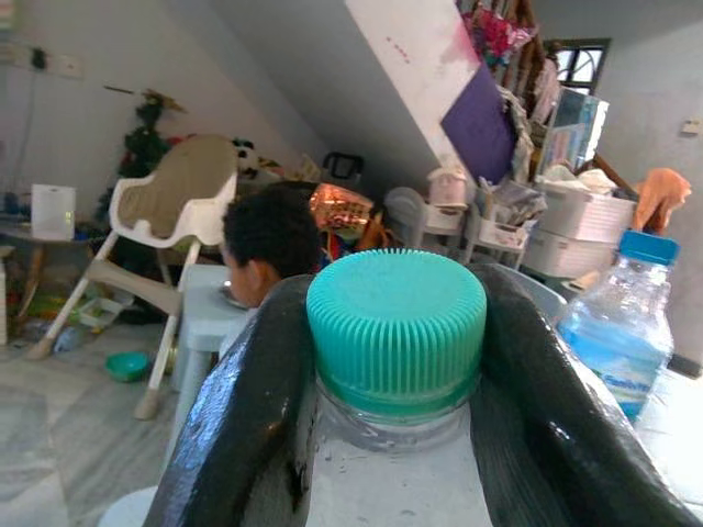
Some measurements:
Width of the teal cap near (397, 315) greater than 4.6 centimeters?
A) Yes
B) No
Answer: B
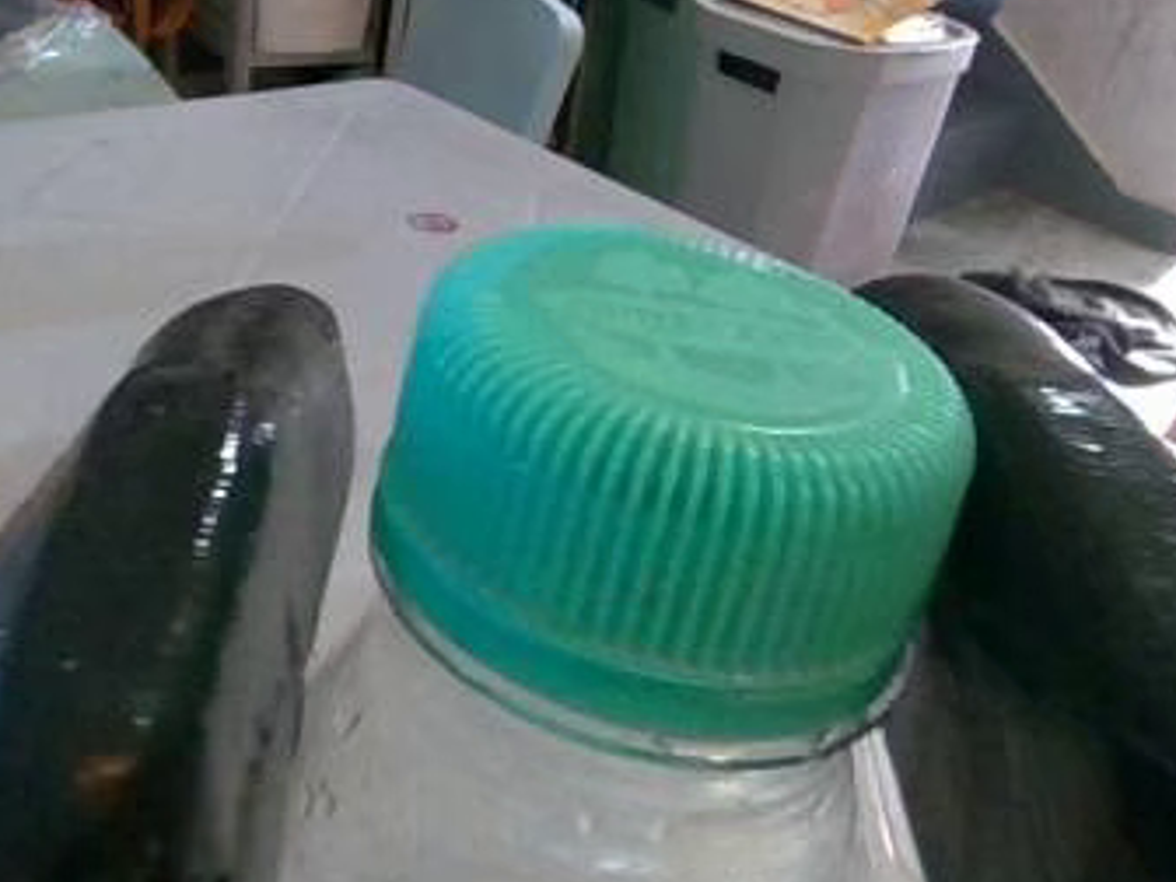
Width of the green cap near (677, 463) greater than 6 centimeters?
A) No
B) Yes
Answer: A
